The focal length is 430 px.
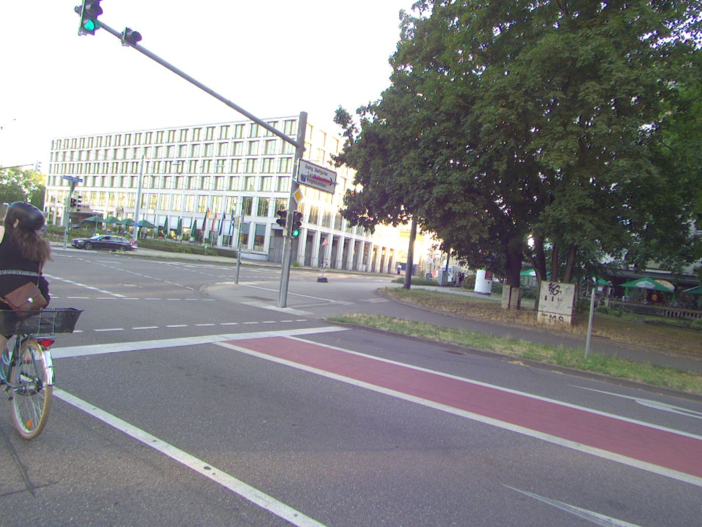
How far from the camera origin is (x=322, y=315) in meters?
13.9

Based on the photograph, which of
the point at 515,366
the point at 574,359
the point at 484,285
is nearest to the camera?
the point at 515,366

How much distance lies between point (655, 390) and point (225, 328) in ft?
28.7

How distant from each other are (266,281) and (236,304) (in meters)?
11.0

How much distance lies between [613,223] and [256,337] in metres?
10.7

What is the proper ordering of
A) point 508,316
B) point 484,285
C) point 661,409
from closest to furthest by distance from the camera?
point 661,409, point 508,316, point 484,285

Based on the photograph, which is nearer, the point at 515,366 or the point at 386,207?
the point at 515,366

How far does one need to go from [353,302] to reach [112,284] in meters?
8.99

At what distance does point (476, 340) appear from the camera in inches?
449

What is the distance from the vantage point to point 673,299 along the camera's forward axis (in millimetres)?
41779

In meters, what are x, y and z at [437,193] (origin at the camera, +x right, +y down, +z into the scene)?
(2.69, -2.09, 13.54)

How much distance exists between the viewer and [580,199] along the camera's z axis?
1201 cm

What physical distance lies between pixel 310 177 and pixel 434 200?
164 inches

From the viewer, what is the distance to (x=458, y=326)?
14429 mm

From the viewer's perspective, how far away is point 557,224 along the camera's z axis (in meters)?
12.7

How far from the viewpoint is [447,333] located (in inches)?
490

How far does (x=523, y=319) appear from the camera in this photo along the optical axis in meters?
16.2

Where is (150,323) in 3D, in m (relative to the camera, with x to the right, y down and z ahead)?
(-4.06, 1.17, 8.80)

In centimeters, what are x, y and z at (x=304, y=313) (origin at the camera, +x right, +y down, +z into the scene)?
(-151, 156, 1399)

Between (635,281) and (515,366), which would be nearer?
(515,366)

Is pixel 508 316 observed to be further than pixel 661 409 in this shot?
Yes

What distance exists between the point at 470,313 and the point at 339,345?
9517 mm

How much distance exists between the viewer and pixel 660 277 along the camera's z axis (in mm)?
41314
